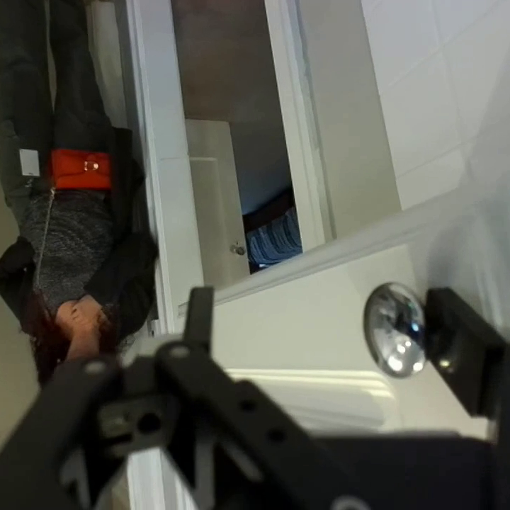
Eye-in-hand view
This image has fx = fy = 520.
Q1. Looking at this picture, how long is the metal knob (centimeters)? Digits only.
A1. 3.2

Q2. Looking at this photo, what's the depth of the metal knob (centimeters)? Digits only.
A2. 17.5

